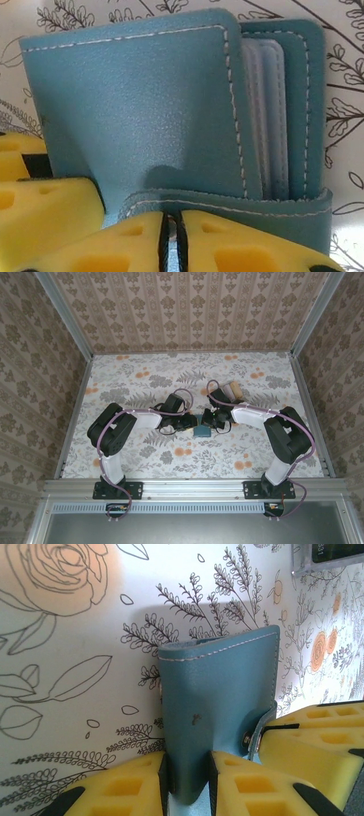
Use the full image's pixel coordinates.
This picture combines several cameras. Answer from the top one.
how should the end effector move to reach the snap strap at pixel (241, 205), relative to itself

right by 16 millimeters; up by 10 millimeters; back by 3 millimeters

